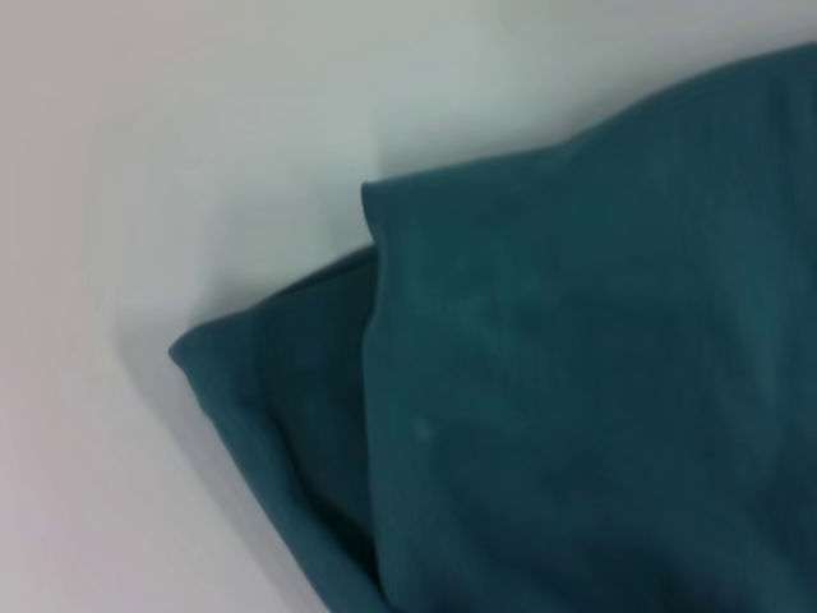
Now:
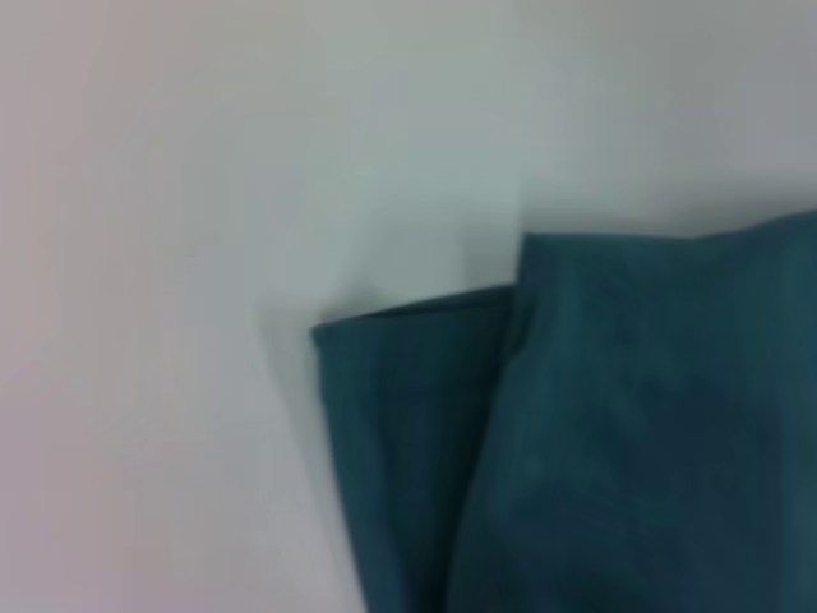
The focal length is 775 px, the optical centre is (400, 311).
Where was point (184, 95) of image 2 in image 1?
out of view
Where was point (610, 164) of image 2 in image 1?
[466, 85]
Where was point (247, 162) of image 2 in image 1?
[73, 183]
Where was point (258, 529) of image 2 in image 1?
[170, 557]
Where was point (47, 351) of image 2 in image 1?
out of view
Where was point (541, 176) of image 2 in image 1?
[394, 118]
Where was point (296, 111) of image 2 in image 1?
[114, 116]
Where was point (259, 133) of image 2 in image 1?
[80, 149]
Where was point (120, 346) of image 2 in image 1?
out of view
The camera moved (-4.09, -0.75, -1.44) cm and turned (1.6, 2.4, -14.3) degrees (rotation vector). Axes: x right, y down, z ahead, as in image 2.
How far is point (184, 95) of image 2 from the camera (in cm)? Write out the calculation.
Same point in image 1: out of view, so can't triangulate
Depth ≈ 21.7 cm
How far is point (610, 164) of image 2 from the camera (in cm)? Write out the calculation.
Same point in image 1: (466, 85)
Lens distortion: small
With the camera's turn undone = (466, 85) rotated by (-1.6, -2.4, 14.3) degrees = (484, 128)
Shift in x = 484 - 610 = -126 px
Pixels from centre = 484 - 400 = 84 px
Depth = (focal length * move right - pixels from centre * move ahead) / shift = (775 * (-4.09) - 84 * (-1.44)) / (-126) = (-3169.75 - (-120.96)) / (-126) = -3048.79 / (-126) = 24.2 cm
